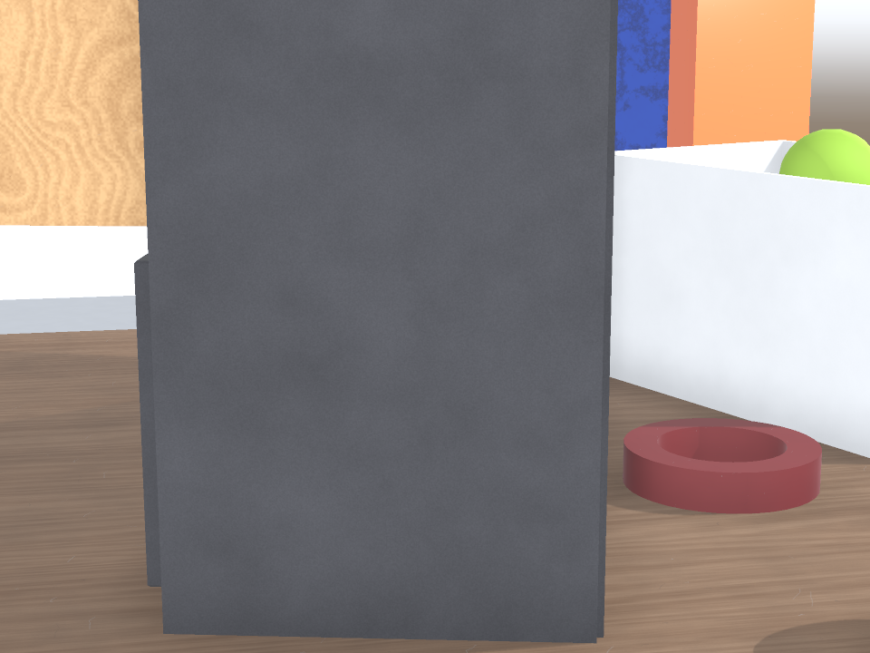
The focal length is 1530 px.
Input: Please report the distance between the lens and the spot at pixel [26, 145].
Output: Approx. 0.673 m.
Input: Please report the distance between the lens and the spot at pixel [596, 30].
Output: Approx. 0.628 m.
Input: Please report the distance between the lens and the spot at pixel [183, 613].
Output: Approx. 0.691 m.
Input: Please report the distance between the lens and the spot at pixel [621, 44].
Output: Approx. 2.980 m.
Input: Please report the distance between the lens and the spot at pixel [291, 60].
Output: Approx. 0.637 m.
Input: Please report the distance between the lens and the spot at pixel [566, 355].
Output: Approx. 0.656 m.
